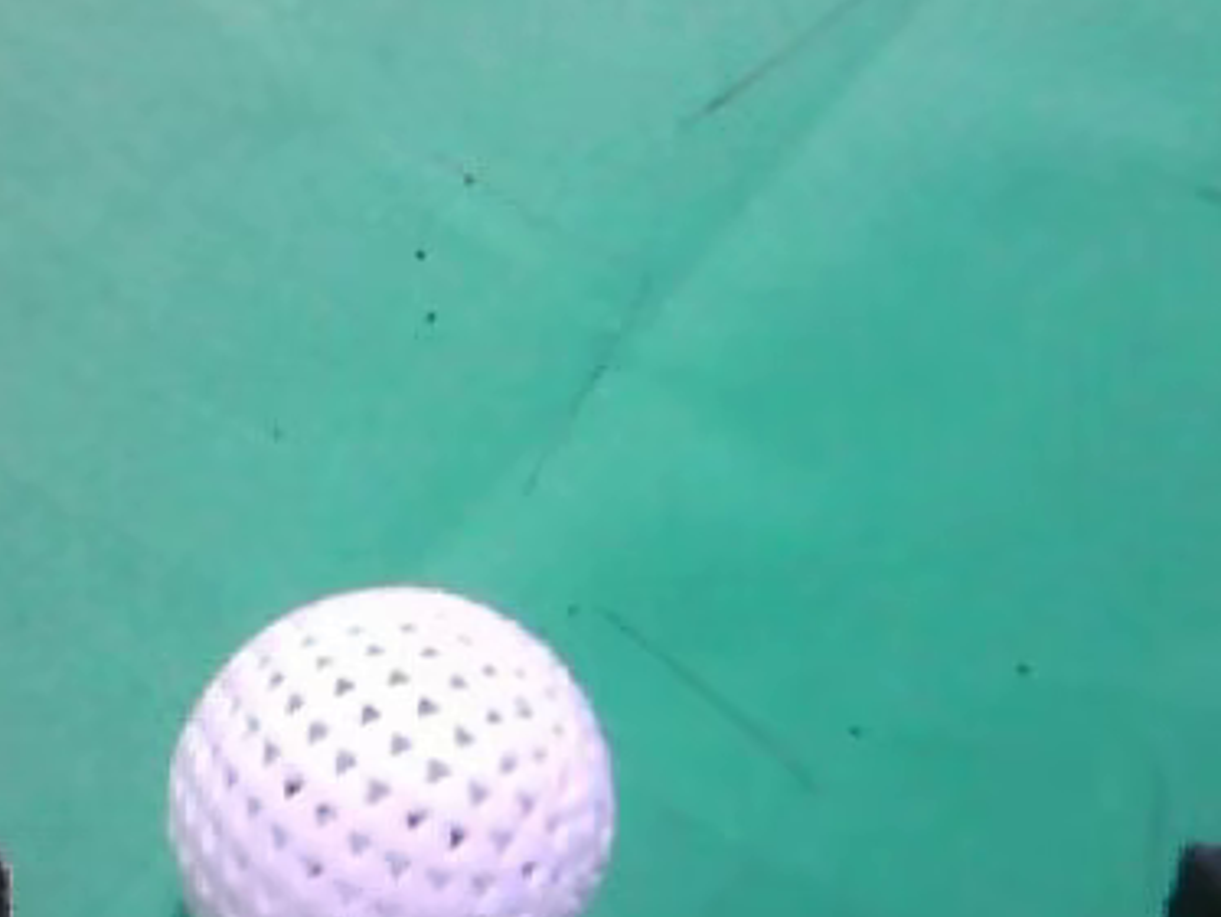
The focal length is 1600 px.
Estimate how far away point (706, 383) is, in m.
0.180
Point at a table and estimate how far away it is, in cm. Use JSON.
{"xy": [994, 311], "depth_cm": 18.4}
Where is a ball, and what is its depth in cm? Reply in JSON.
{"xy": [390, 807], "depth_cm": 12.3}
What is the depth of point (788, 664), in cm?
17.7
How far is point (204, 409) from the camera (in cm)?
17.4
